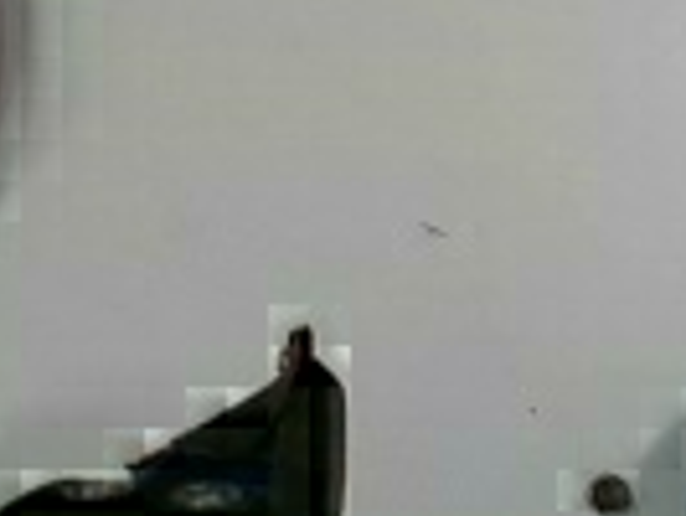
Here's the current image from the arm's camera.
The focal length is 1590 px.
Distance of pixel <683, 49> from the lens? Depth: 23.3 in.
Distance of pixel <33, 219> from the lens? Depth: 23.6 in.
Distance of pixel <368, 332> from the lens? Depth: 23.6 in.
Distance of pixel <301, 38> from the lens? Depth: 23.4 in.
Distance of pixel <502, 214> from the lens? Depth: 23.5 in.
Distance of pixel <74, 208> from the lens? Depth: 23.6 in.
